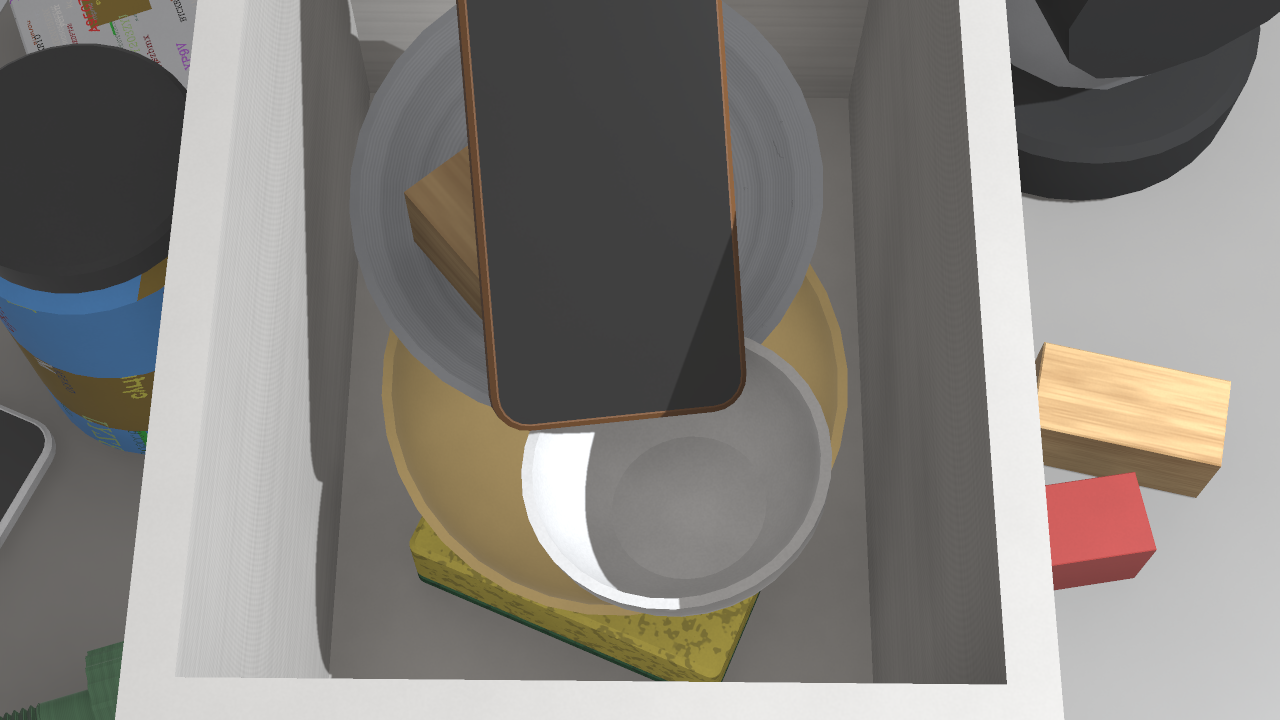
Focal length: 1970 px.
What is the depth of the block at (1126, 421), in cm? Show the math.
True span ≈ 3.9 cm
Endpoints: (1115, 474), (1139, 362)
Span in the image = √((1139 - 1115)² + (474 - 362)²) = 115 px
Distance = focal length × true span / span in the image = 1970 × 3.9 / 115 = 66.8 cm
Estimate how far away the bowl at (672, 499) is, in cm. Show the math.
True span ≈ 8.2 cm
Endpoints: (549, 554), (828, 431)
Span in the image = √((828 - 549)² + (554 - 431)²) = 305 px
Distance = focal length × true span / span in the image = 1970 × 8.2 / 305 = 53.0 cm
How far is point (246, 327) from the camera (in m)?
0.49
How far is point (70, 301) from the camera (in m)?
0.56
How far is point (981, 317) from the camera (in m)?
0.45
